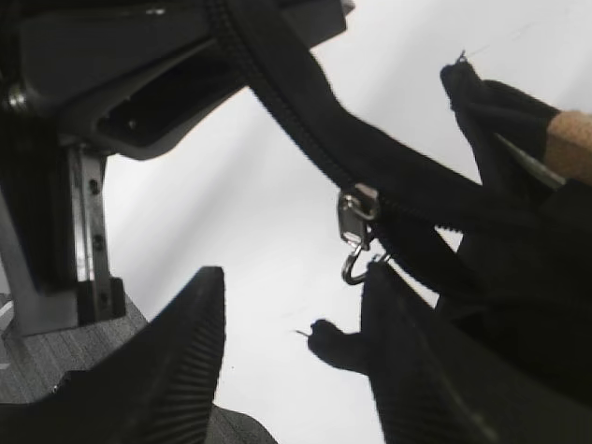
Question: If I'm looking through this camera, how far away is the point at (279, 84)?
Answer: 9.9 cm

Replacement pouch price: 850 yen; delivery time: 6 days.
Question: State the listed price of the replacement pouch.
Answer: 850 yen

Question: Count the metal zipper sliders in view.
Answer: There is one metal zipper slider.

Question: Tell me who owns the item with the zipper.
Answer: Can't tell from the photo.

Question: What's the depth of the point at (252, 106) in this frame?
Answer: 41.3 cm

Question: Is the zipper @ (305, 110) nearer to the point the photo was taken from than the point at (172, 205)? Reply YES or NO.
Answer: YES

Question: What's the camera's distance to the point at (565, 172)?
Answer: 13.7 cm

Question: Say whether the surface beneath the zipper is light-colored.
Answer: Yes, it is.

